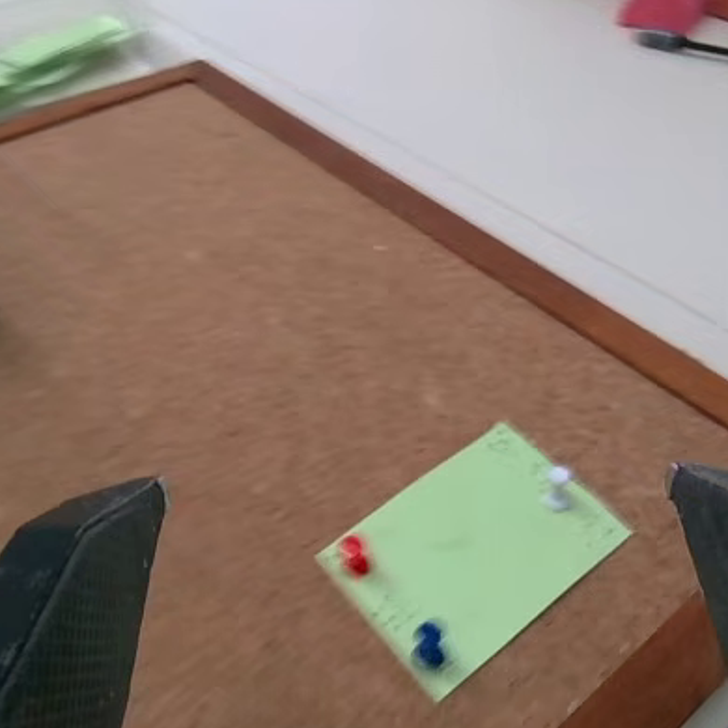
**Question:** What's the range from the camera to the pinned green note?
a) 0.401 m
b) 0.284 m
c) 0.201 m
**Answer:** c)

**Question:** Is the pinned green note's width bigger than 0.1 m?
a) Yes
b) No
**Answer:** b)

